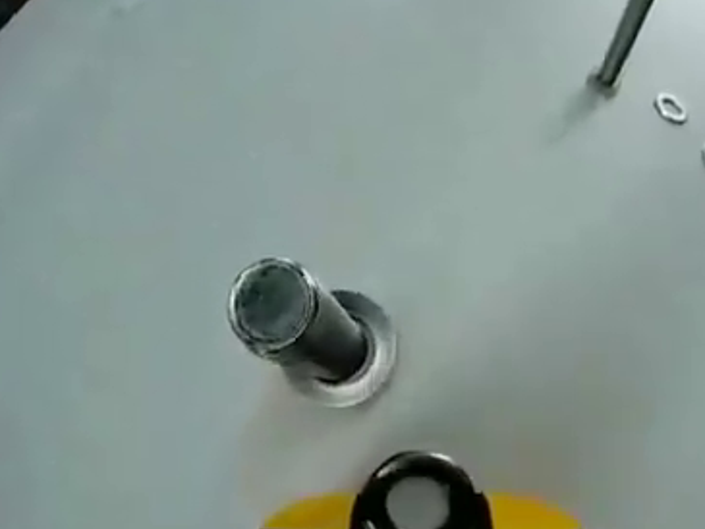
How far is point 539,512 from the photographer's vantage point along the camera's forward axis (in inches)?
2.98

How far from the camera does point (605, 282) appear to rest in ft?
0.422

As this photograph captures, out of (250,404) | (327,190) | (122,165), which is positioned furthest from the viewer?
(122,165)

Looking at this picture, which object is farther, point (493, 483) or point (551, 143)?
point (551, 143)

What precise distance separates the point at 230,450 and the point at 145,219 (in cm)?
11.1

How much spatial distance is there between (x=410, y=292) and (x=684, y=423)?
0.379ft

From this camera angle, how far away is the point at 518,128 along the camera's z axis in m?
0.157

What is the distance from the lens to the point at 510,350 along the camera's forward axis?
0.127 m

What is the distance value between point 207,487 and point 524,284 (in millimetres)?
138

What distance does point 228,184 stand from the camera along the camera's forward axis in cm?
17.2

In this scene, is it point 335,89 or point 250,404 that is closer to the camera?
point 250,404

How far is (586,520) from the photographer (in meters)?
0.101

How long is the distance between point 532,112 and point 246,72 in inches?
5.69

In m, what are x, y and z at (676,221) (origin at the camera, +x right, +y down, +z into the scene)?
(0.133, -0.023, 0.131)

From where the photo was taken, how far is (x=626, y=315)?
0.404 feet

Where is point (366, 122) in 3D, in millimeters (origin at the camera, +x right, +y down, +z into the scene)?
(4, -61, 170)

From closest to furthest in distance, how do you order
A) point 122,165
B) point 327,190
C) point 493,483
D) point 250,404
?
1. point 493,483
2. point 250,404
3. point 327,190
4. point 122,165

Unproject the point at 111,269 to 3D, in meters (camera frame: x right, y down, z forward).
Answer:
(-0.115, -0.001, 0.170)

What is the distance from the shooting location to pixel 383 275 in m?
0.144

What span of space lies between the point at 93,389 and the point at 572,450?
7.70 inches

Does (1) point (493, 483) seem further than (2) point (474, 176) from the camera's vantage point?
No

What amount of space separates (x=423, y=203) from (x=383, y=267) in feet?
0.096

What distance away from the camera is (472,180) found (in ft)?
0.498
